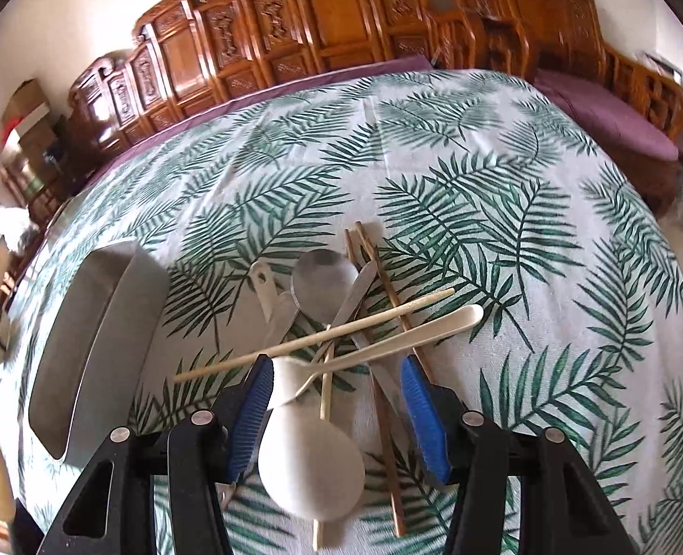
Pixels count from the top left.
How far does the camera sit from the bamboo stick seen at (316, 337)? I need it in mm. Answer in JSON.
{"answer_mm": 168}
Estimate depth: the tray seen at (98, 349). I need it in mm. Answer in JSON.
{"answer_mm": 152}
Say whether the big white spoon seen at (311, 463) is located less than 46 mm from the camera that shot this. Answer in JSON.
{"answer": false}
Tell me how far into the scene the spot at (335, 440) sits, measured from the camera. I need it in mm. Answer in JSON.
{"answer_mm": 118}
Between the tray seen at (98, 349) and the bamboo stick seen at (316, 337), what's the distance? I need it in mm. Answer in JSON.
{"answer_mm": 163}
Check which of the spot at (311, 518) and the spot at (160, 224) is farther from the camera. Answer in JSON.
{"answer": "spot at (160, 224)"}
